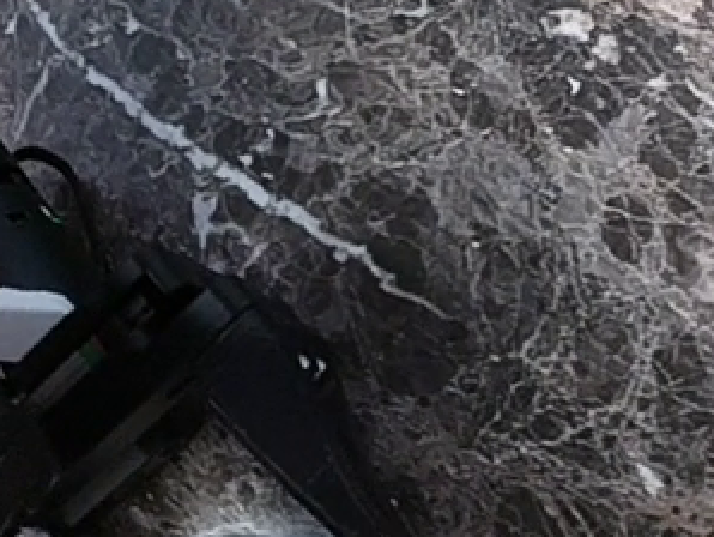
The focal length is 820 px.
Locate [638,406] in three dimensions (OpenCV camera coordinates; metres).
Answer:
(0.071, 0.036, 0.198)

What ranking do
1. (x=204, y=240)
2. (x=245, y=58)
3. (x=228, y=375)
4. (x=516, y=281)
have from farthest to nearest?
1. (x=245, y=58)
2. (x=204, y=240)
3. (x=516, y=281)
4. (x=228, y=375)

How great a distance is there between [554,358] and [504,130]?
7.0cm

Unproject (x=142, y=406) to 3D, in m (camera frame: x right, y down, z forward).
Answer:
(-0.046, 0.030, 0.173)

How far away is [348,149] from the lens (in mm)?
251

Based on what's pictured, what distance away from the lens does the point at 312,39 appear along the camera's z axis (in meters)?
0.27

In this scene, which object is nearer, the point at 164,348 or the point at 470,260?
the point at 164,348

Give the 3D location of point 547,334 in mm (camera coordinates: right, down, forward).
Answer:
(50, 18, 212)

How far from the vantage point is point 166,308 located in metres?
0.17

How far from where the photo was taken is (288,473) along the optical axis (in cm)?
17.1

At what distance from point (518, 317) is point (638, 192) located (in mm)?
48

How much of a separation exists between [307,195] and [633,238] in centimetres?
9.8

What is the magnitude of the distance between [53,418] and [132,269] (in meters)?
0.04

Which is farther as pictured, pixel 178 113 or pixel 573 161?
pixel 178 113

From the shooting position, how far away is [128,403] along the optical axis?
0.17 meters

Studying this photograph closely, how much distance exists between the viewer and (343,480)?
174mm

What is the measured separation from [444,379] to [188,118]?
0.425ft

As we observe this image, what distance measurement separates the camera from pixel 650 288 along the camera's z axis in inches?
8.13

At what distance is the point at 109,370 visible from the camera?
6.83 inches

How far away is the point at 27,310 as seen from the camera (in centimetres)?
16.3

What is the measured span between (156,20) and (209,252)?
4.15 inches

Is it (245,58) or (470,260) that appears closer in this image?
(470,260)

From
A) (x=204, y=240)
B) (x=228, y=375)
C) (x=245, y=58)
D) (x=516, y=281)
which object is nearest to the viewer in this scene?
(x=228, y=375)
